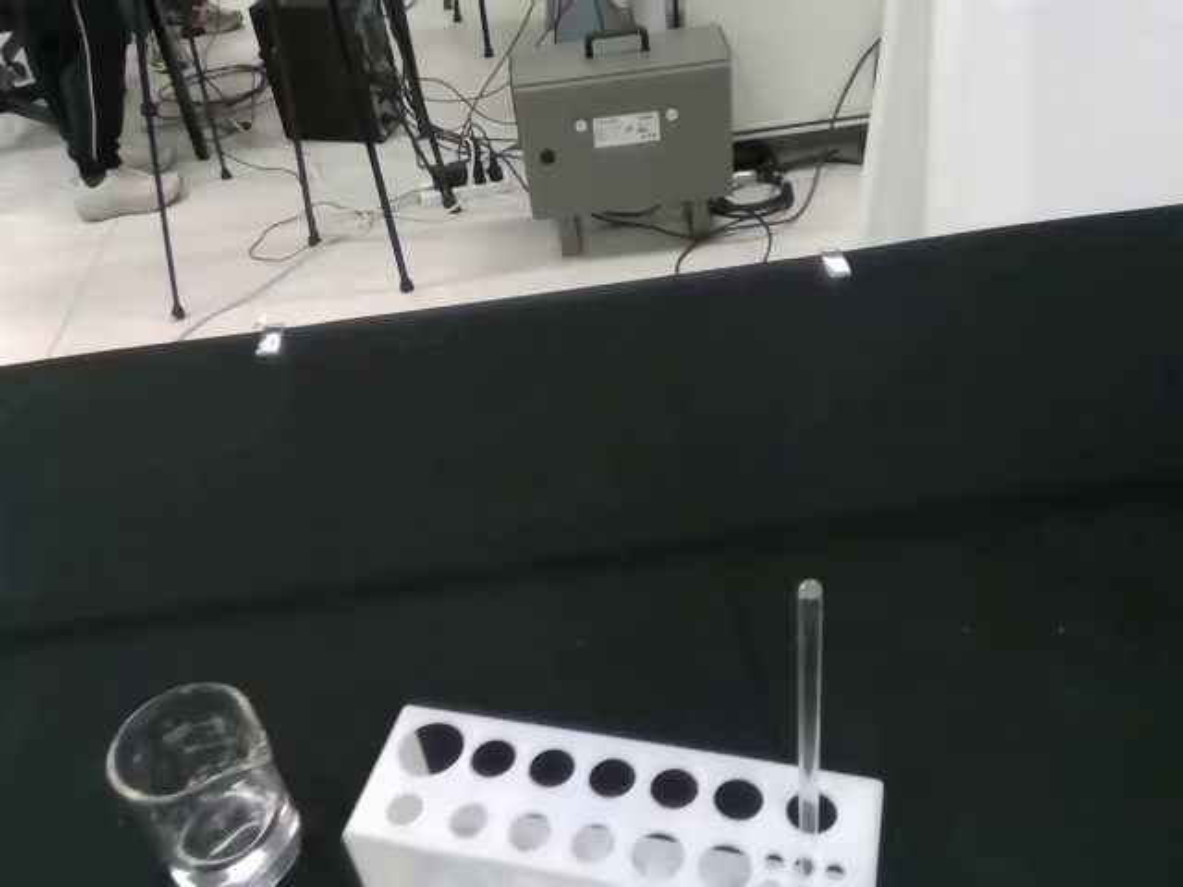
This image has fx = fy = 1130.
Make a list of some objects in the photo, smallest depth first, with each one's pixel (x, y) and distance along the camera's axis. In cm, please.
- glass test tube: [810, 592]; 37.0 cm
- white test tube rack: [450, 799]; 51.0 cm
- clear glass beaker: [195, 764]; 58.7 cm
- gray metal box: [625, 126]; 231.9 cm
- black tripod: [359, 98]; 270.7 cm
- white power strip: [468, 193]; 278.7 cm
- black speaker box: [324, 106]; 288.7 cm

